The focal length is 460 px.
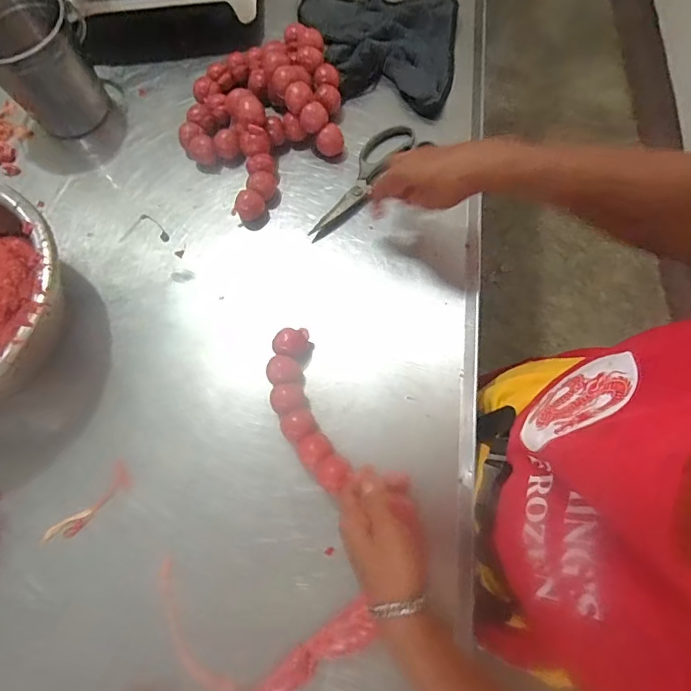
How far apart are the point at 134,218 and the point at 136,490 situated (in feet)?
1.155

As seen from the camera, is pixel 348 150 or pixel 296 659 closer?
pixel 296 659

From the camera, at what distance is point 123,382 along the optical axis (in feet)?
1.758

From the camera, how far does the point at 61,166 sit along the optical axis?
2.185ft

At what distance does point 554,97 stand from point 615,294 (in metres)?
0.691

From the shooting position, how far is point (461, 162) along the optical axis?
0.437m

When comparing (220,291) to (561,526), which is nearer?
(561,526)

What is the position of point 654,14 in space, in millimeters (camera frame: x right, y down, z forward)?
(1045, -1117, 1562)

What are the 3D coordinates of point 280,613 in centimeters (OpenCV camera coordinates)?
(-6.4, 26.2, 45.3)

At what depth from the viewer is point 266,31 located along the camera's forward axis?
73.0 cm

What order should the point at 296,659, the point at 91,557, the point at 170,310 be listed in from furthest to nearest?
the point at 170,310 > the point at 91,557 > the point at 296,659

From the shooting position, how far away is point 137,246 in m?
0.603

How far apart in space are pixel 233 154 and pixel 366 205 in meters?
0.192

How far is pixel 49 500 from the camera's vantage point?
0.503m

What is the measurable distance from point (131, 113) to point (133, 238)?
21.4 cm

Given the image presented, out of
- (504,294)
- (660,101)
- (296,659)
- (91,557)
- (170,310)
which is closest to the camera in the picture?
(296,659)

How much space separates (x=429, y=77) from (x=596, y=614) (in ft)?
2.169

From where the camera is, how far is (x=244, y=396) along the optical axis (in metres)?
0.529

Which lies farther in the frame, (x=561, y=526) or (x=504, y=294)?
(x=504, y=294)

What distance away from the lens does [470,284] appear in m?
0.566

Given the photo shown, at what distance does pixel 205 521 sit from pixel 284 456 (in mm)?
105

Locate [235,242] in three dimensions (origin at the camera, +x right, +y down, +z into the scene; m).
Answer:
(-0.143, -0.133, 0.598)

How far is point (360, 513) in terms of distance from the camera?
1.301 feet
